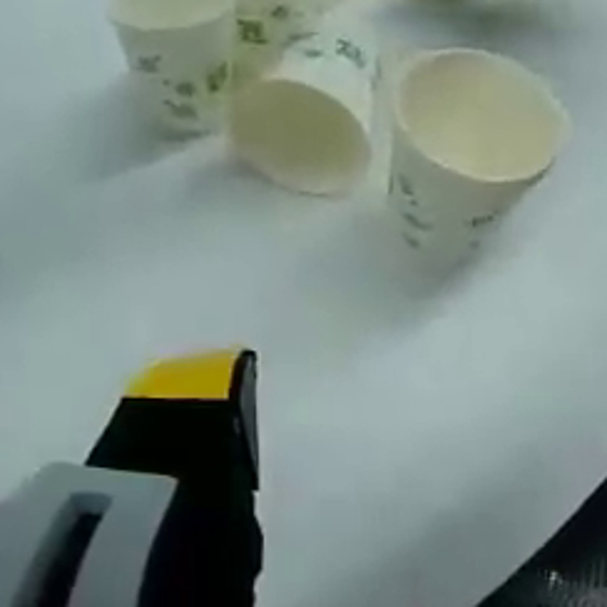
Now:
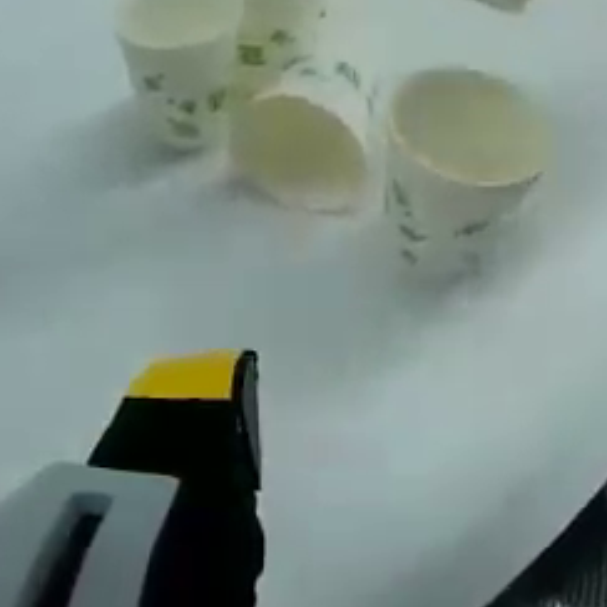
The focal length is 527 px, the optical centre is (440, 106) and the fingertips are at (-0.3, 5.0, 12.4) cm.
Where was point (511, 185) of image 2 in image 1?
[518, 180]
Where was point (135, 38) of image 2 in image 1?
[129, 20]
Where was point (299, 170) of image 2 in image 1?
[301, 155]
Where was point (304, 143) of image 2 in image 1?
[306, 128]
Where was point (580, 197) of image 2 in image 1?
[586, 183]
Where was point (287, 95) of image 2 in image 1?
[288, 80]
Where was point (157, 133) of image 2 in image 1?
[155, 115]
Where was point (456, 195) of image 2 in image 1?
[462, 188]
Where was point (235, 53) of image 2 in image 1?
[234, 30]
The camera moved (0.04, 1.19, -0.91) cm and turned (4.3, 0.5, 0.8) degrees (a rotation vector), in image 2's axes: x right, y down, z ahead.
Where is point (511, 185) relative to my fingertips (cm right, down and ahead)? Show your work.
In image 1: (518, 180)
Lens distortion: small
With the camera's turn undone = (518, 180) rotated by (-4.3, -0.5, -0.8) degrees = (516, 220)
Parallax in y = 220 - 185 = 35 px
Pixels from centre = 220 - 106 = 114 px
Depth = (focal length * move down - pixels from centre * move ahead) / parallax = (527 * 1.19 - 114 * (-0.91)) / 35 = (627.13 - (-103.74)) / 35 = 730.87 / 35 = 20.9 cm
Right of the camera = (x - centre x) * depth / focal length = (511 - 440) * 20.9 / 527 = 2.8 cm
Down from the camera = (y - centre y) * depth / focal length = (185 - 106) * 20.9 / 527 = 3.1 cm
Offset = (right, down, depth) - fingertips = (2.8, 3.1, 20.9) - (-0.3, 5.0, 12.4) = (3.1, -1.9, 8.5) cm
Between the fingers? no
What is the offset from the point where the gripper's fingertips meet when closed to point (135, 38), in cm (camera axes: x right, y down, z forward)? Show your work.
In image 1: (129, 20)
Lens distortion: large, but it mostly cancels out here
With the camera's turn undone = (129, 20) rotated by (-4.3, -0.5, -0.8) degrees = (125, 64)
Parallax in y = 64 - 38 = 26 px
Pixels from centre = 64 - 106 = -42 px
Depth = (focal length * move down - pixels from centre * move ahead) / parallax = (527 * 1.19 - (-42) * (-0.91)) / 26 = (627.13 - 38.22) / 26 = 588.91 / 26 = 22.7 cm
Right of the camera: about -15.1 cm
Down from the camera: about -3.3 cm
Offset = (right, down, depth) - fingertips = (-15.1, -3.3, 22.7) - (-0.3, 5.0, 12.4) = (-14.8, -8.3, 10.3) cm
Between the fingers? no
